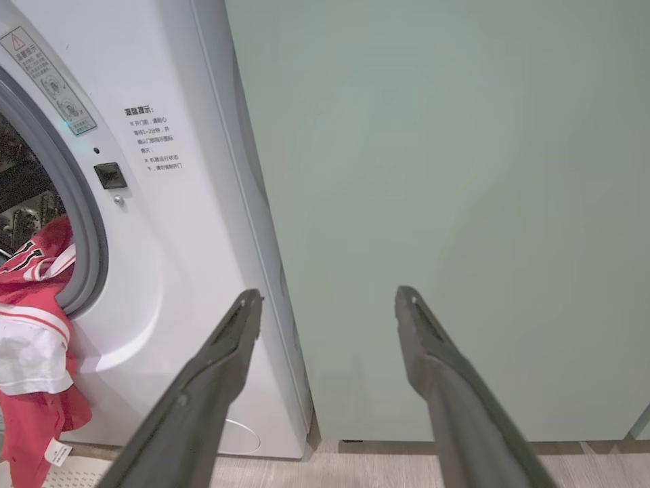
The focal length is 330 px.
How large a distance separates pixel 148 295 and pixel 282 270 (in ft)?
0.500

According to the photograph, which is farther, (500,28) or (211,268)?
(211,268)

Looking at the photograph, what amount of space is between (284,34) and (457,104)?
0.123 meters

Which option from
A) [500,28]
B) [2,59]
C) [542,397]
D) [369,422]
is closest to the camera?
[500,28]

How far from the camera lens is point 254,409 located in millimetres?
433

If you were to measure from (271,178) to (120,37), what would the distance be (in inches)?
5.27

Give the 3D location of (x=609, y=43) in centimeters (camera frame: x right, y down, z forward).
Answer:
(17.8, -12.6, 19.6)

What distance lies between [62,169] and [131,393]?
315mm

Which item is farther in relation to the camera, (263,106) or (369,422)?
(369,422)

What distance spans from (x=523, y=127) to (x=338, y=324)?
0.774 feet

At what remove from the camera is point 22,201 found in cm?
58.8

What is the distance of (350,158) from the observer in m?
0.246

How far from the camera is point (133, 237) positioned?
318mm

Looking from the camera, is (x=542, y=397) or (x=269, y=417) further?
(x=269, y=417)

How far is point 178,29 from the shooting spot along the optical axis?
0.209m

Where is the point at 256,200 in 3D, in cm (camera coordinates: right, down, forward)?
(-5.9, -3.7, 28.5)

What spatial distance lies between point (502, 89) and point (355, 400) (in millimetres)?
363

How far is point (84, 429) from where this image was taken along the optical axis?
52.2 centimetres

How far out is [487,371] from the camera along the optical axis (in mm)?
362

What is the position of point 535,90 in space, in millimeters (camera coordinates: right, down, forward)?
(139, -101, 213)

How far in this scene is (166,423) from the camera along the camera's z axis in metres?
0.060

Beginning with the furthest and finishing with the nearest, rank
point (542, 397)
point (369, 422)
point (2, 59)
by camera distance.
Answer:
1. point (369, 422)
2. point (542, 397)
3. point (2, 59)

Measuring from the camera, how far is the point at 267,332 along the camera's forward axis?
0.359m
